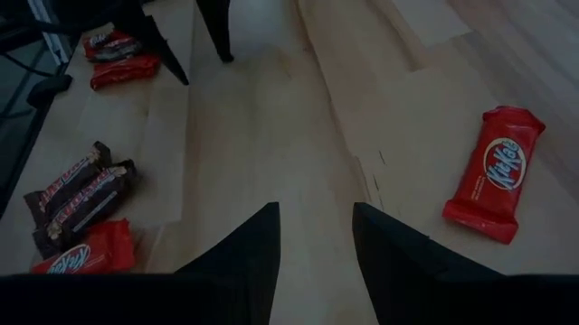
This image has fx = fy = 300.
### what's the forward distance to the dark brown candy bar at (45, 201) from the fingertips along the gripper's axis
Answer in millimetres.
approx. 131 mm

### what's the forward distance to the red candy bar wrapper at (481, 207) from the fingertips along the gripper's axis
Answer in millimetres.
approx. 54 mm

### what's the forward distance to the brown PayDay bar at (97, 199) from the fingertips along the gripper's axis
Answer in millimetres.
approx. 117 mm

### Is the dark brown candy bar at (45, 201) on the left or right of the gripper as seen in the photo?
left

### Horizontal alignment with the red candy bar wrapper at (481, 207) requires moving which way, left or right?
right

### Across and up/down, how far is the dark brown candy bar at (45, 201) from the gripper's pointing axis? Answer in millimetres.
227 mm to the left / 64 mm down

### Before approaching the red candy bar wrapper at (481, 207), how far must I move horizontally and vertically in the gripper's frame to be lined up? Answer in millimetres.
99 mm to the right / 27 mm down

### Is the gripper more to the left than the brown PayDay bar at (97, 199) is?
no

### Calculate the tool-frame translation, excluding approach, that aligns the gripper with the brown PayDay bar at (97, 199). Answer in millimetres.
170 mm to the left / 55 mm down

